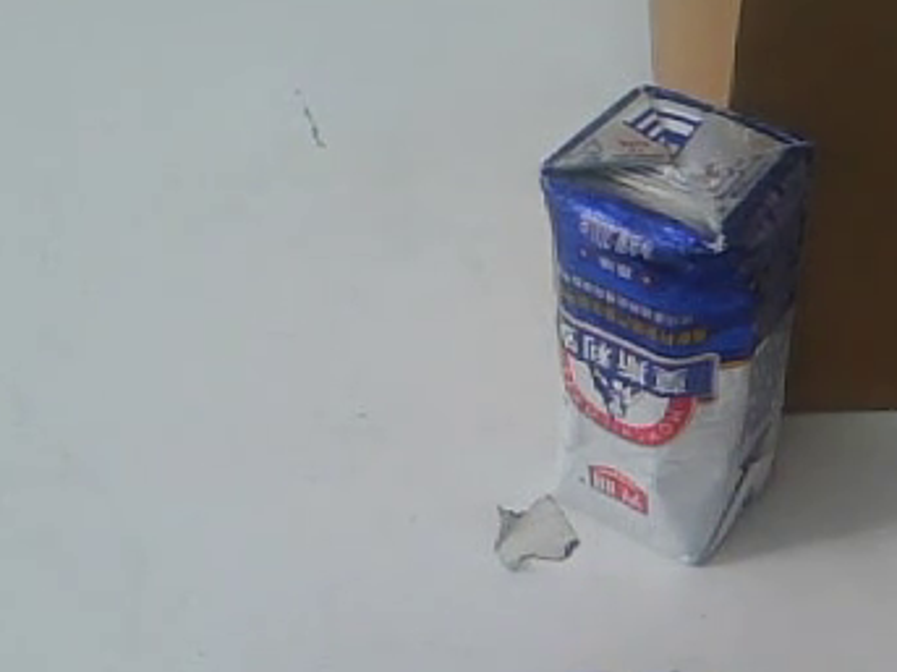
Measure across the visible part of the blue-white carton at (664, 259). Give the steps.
Physical size ≈ 10.7 cm
Endpoints: (632, 538), (684, 96)
Size in the image = √((684 - 632)² + (538 - 96)²) = 445 px
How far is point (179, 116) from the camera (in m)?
0.47
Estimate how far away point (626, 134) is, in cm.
27.1
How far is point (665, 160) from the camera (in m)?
0.27
